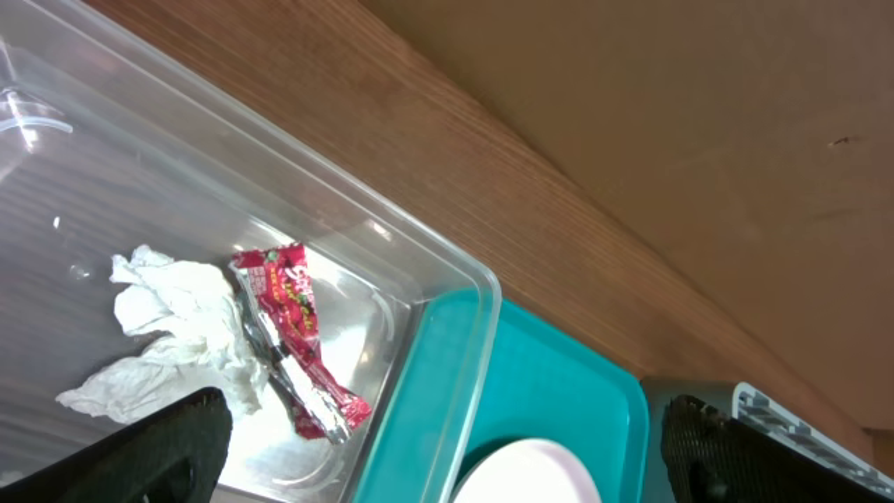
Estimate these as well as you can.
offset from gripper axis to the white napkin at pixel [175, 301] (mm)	left 162, down 72
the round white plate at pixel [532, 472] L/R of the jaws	right
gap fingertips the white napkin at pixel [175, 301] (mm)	237
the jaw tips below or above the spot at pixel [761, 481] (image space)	above
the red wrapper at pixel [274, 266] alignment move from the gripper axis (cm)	left 11, down 7
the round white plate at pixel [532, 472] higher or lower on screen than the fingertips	lower
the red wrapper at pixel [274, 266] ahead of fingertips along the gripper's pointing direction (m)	0.19
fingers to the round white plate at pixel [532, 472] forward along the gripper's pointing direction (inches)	8
